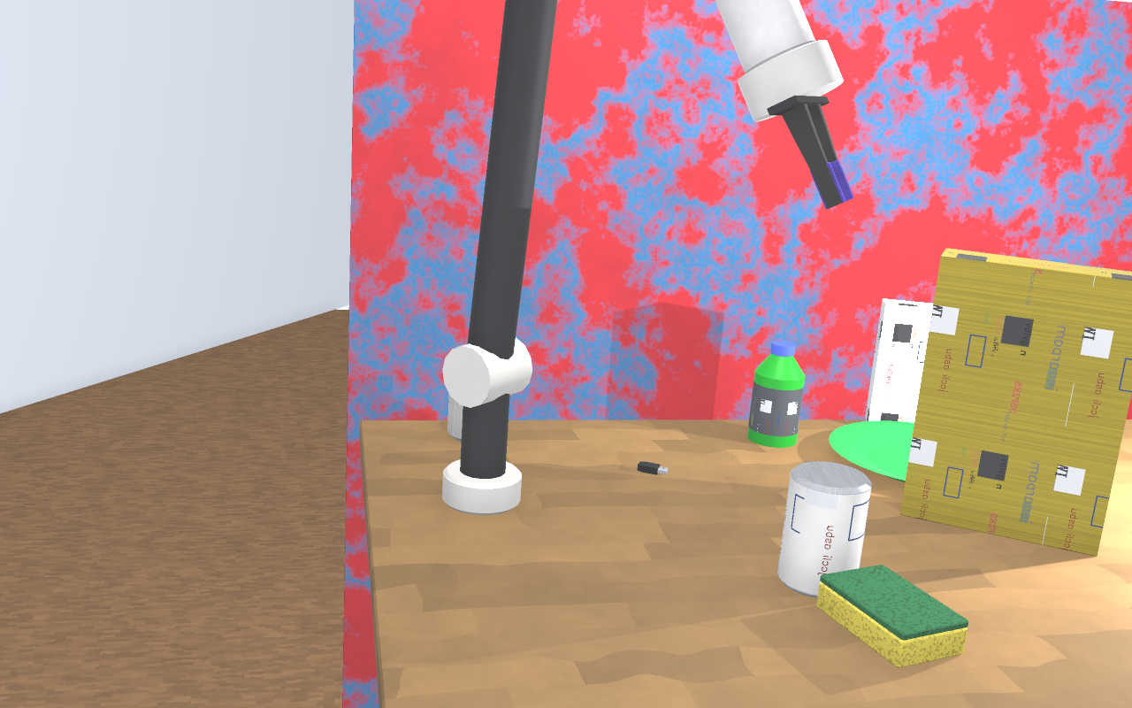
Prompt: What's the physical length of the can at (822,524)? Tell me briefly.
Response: Estimated 12.4 cm.

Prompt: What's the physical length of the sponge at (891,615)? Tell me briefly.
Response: Estimated 12.5 cm.

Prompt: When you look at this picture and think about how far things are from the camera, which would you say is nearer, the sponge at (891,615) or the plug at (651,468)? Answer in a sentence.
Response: It looks like the sponge is nearer.

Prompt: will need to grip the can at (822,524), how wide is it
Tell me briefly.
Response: Best guess: 7.2 cm.

